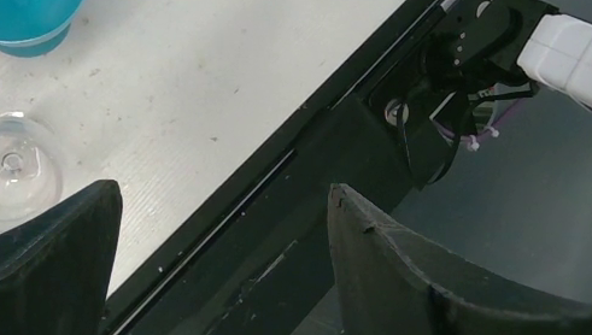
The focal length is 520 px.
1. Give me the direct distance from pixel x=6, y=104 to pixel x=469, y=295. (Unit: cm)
42.7cm
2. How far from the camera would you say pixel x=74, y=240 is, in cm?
10.5cm
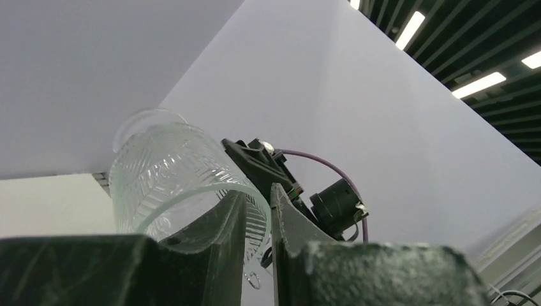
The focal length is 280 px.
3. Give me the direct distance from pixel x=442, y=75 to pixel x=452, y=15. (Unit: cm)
92.0cm
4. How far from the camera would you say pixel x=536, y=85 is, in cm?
228.4cm
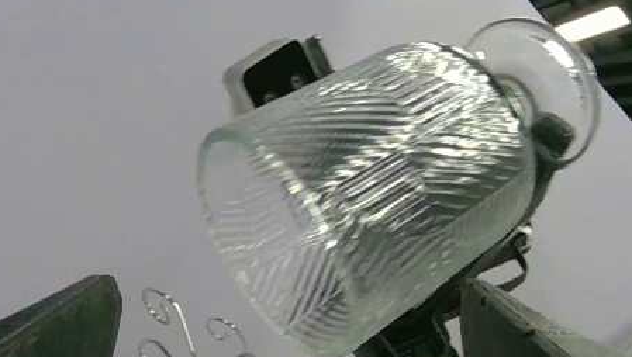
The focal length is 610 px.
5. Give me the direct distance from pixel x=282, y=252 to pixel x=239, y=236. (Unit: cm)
1.2cm
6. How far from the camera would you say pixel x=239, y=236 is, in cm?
14.0cm
